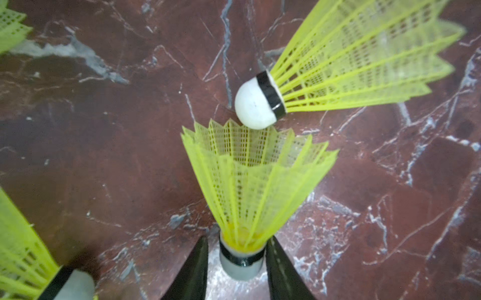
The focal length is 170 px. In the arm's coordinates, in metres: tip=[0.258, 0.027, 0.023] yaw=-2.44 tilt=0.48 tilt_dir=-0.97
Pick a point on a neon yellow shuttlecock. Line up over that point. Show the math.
Neon yellow shuttlecock: at (358, 57)
Where the gripper would land: (237, 244)
Offset right in the image ≈ 0.045 m
Offset up in the image ≈ 0.083 m
Image right, in the arm's axes = (cos(yaw), sin(yaw)) = (cos(-2.44), sin(-2.44)) = (-0.764, -0.645)
Image up, in the arm's axes = (-sin(yaw), cos(yaw)) = (0.645, -0.764)
Move = offset right · image right + offset up · image up = 0.045 · (-0.764, -0.645) + 0.083 · (0.645, -0.764) = (0.019, -0.092) m
Goal = tip + move = (0.258, 0.027) + (0.019, -0.092) = (0.277, -0.065) m
Length of the move = √(0.019² + (-0.092)²) = 0.094 m
Lined up before moving (within 0.02 m)? 0.094 ≥ 0.02, so no
